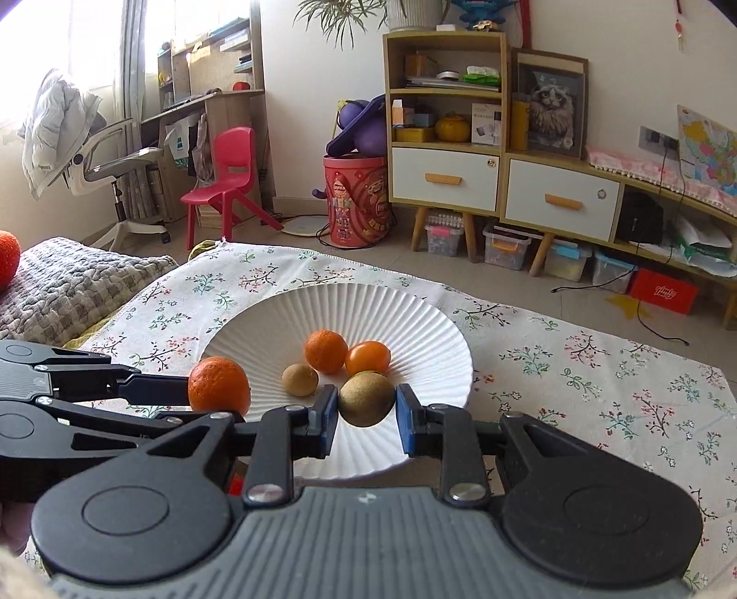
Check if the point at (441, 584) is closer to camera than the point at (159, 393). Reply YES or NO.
YES

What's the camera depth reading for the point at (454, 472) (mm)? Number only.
63

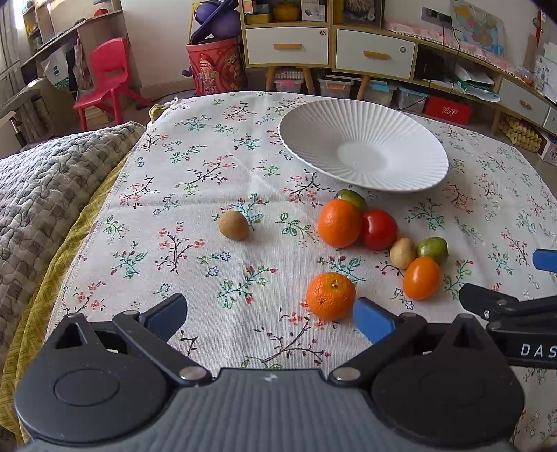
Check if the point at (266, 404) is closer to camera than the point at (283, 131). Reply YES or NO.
YES

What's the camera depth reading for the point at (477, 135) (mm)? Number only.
412

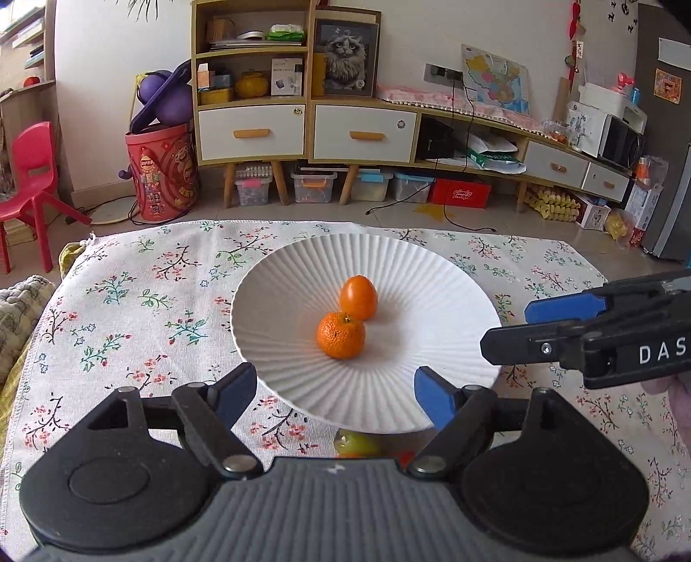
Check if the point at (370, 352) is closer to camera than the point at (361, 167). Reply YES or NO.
YES

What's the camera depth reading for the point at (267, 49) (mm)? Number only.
791

